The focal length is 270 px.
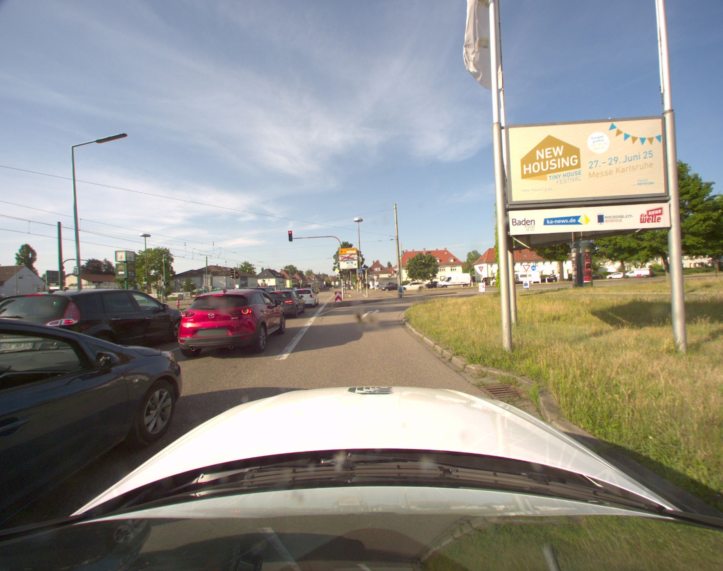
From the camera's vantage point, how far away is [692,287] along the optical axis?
639 inches

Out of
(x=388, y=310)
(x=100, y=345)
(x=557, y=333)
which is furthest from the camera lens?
(x=388, y=310)

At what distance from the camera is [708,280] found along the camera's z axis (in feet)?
60.7

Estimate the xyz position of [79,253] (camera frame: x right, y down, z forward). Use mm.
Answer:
(-13477, -1427, 12699)

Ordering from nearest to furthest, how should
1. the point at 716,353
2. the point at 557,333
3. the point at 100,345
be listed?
the point at 100,345 < the point at 716,353 < the point at 557,333

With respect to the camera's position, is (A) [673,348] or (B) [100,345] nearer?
(B) [100,345]

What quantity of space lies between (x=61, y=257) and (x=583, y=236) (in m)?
44.9

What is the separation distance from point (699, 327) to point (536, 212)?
17.9ft

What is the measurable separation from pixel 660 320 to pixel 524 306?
4.66 meters

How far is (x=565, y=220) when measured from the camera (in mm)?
5189

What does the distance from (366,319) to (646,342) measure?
887 cm

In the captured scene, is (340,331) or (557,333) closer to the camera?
(557,333)

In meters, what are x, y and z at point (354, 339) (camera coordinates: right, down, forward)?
(-0.34, 1.56, 7.65)

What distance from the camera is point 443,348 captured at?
6000 mm

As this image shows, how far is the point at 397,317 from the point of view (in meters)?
12.7

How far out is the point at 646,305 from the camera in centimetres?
1020

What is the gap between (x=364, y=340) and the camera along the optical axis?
753 cm

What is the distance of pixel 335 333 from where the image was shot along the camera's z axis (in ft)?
28.8

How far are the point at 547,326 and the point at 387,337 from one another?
440 centimetres

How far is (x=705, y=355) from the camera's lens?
4.44 metres

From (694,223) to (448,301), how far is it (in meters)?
23.8

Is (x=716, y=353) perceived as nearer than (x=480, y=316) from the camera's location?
Yes

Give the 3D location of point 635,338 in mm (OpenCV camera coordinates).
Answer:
(6147, 1222, 6177)
